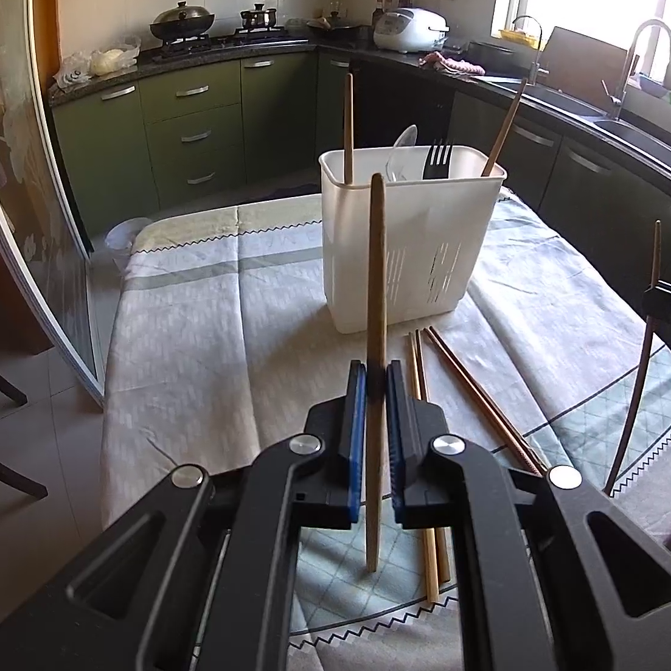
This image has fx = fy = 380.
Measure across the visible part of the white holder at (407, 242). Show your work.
Physical size ~ 16.3 cm
Edges: (410, 146), (417, 318)
Size in the image = sqrt((417 - 410)**2 + (318 - 146)**2) = 172 px
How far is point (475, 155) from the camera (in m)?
0.318
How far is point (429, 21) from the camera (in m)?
1.350
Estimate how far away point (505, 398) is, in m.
0.312
